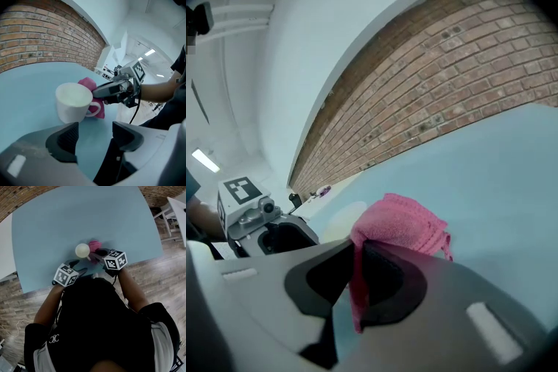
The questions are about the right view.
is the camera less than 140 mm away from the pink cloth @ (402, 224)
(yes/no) yes
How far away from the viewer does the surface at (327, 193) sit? roughly 1015 mm
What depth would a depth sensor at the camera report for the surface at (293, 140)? roughly 1096 mm
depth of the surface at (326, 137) roughly 988 mm
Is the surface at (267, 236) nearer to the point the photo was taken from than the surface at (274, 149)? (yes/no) yes
